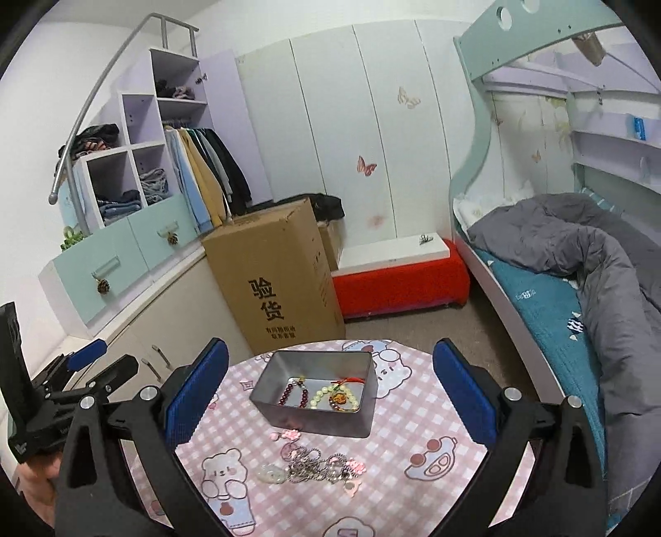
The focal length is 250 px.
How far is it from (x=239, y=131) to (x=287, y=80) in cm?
43.6

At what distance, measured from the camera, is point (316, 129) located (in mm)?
1378

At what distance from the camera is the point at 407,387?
1.032ft

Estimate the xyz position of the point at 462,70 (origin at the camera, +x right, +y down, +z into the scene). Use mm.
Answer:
(812, -1222, 1041)

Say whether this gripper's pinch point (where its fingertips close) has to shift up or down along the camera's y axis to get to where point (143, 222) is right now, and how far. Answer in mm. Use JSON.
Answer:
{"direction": "up", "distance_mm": 227}

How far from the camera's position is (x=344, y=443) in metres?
0.265

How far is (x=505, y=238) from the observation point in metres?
1.016

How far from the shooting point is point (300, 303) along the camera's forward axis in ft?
3.592

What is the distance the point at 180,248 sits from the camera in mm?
1024

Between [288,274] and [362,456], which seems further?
[288,274]

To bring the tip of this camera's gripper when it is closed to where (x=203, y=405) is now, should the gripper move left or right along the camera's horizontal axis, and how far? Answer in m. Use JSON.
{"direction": "left", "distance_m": 0.050}

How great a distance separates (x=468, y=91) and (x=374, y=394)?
1683 millimetres

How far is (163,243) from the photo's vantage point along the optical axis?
0.924m

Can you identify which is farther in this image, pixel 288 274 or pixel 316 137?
pixel 316 137

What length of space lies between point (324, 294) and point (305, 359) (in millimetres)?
803

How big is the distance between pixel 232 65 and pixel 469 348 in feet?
7.066

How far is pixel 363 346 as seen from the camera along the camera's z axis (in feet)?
1.346

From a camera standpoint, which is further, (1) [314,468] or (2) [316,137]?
(2) [316,137]

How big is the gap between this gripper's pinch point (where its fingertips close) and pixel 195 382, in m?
0.072

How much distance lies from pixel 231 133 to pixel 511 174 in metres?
1.815

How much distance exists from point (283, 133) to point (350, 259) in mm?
891

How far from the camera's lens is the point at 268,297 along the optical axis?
1091 millimetres

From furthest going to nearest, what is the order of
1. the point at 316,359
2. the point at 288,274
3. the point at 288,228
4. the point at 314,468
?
the point at 288,274
the point at 288,228
the point at 316,359
the point at 314,468

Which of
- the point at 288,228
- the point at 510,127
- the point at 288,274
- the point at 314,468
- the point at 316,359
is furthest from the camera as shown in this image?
the point at 510,127

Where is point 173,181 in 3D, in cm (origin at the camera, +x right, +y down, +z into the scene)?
(-75.8, -42.9, 102.4)

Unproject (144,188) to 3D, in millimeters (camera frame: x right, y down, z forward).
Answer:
(-818, -361, 872)

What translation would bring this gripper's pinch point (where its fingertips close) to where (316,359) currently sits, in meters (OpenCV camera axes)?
(-0.020, 0.089, 0.213)
